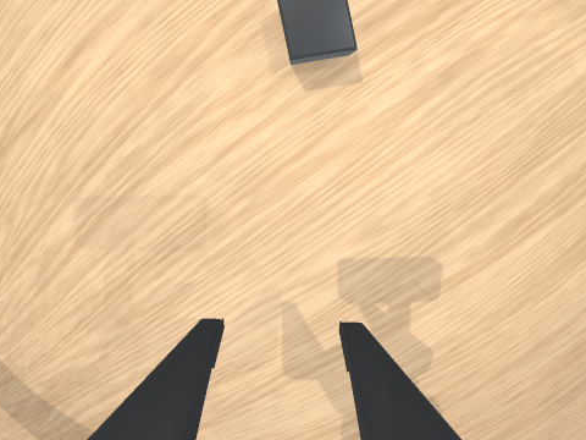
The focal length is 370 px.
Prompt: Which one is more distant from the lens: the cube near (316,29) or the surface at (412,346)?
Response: the surface at (412,346)

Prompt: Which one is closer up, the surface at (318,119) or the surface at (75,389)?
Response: the surface at (318,119)

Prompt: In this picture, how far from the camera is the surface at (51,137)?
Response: 20.6 cm

